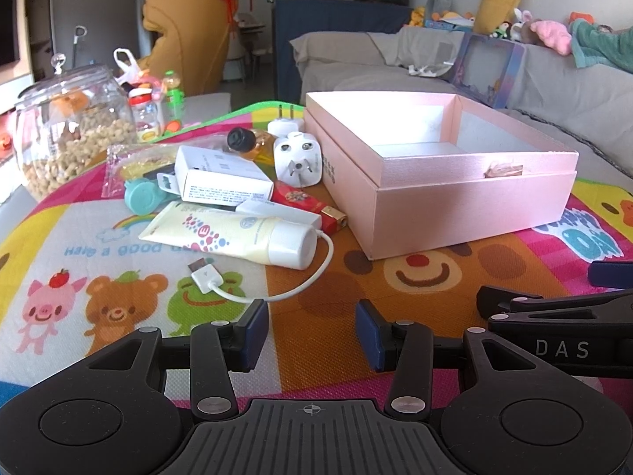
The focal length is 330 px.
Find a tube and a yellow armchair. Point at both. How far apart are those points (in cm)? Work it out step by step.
Tube: at (183, 224), depth ~ 21.7 cm
Yellow armchair: at (191, 24), depth ~ 154.6 cm
Offset across the image ~ 132.9 cm
Depth offset = 154.6 - 21.7 = 132.9 cm
Distance = sqrt(offset across the image**2 + depth offset**2) = sqrt(132.9**2 + 132.9**2) = 187.9 cm
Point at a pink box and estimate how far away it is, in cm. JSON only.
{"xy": [408, 161], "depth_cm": 17.5}
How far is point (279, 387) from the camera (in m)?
0.136
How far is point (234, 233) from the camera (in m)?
0.198
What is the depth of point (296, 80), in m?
2.098
